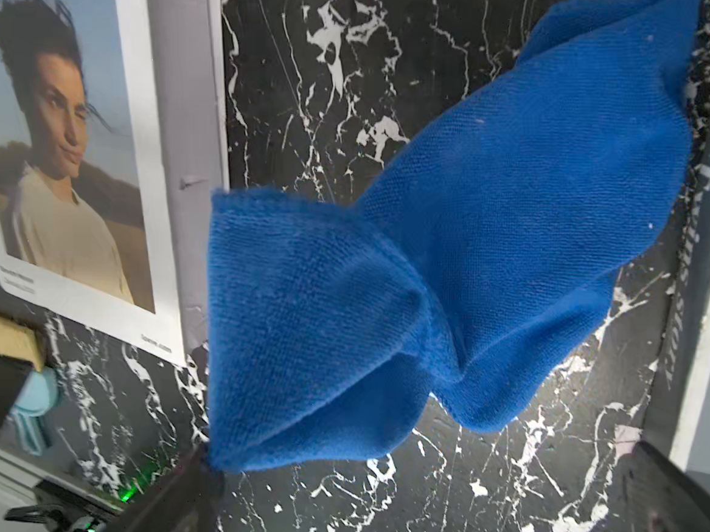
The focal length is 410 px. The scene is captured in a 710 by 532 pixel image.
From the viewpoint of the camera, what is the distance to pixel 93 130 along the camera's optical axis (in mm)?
236

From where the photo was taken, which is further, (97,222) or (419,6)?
(97,222)

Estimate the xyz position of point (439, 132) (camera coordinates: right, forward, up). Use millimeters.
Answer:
(25, 115, 37)

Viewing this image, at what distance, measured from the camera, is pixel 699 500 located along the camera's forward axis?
64 mm

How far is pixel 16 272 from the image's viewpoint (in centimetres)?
32.5

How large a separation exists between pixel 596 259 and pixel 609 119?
41 millimetres

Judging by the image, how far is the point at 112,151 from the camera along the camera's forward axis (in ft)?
0.767

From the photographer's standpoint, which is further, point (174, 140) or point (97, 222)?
point (97, 222)

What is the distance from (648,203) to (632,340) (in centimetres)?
10.1

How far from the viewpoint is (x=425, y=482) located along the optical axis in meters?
0.284

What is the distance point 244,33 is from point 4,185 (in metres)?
0.179

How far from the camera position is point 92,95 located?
0.742ft

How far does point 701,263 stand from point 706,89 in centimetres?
6.6

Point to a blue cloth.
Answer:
[458,253]

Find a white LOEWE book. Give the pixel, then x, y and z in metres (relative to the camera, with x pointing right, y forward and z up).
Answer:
(48, 114), at (-0.160, 0.247, 0.077)

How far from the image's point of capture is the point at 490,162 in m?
0.117

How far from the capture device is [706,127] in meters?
0.138

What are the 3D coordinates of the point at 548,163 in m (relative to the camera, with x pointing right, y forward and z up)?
(0.060, 0.116, 0.030)
